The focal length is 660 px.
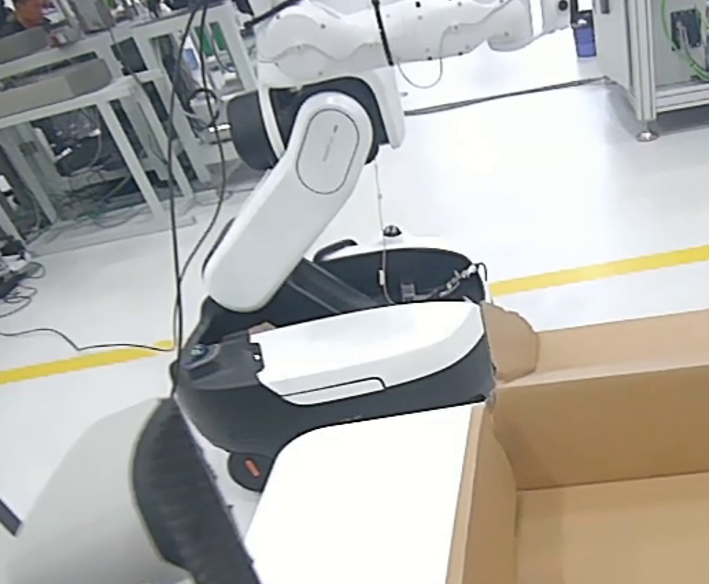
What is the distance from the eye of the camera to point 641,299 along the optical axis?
1.872m

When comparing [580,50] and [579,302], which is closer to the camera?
[579,302]

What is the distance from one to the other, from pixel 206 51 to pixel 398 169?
1205 millimetres

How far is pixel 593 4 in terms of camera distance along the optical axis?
337.6 centimetres

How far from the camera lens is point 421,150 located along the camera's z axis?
3.535 meters

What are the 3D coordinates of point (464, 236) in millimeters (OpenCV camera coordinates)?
(414, -215, 2567)

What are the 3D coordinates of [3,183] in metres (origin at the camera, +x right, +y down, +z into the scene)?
(-1.935, -0.577, 4.349)

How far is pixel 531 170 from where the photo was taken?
293.1cm

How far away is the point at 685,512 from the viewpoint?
0.310m

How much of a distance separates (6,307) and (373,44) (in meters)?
2.766

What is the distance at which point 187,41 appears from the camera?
146.28 inches

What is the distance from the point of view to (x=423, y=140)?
3.641 m

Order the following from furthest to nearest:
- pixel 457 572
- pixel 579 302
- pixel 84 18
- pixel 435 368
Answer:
1. pixel 84 18
2. pixel 579 302
3. pixel 435 368
4. pixel 457 572

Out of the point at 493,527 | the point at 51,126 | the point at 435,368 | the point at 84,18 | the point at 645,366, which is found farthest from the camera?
the point at 51,126

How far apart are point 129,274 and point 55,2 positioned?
182.3 cm

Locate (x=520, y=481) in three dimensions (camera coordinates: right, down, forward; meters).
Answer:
(0.094, 0.108, 0.364)

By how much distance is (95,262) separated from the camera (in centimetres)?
346.9

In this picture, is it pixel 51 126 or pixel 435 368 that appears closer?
pixel 435 368

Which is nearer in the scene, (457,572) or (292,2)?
(457,572)

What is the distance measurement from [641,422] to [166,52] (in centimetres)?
385.4

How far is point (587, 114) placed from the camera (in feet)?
10.970

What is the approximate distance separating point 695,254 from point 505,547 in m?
1.989

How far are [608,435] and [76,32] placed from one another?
13.198ft
